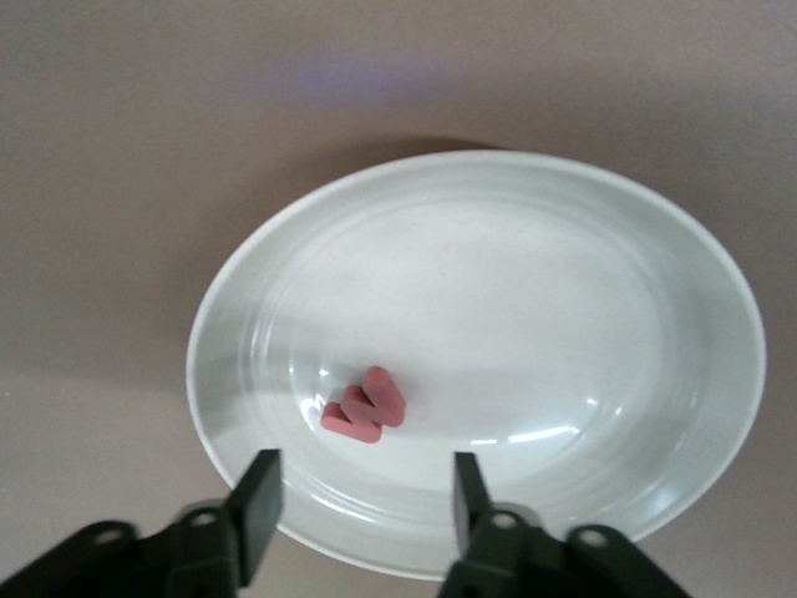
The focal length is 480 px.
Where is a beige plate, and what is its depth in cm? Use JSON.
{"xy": [499, 287], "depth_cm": 16.5}
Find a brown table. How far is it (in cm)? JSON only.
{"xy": [113, 150], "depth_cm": 15.1}
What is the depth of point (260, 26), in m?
0.132
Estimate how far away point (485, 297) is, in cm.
16.8
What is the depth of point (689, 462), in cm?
18.5
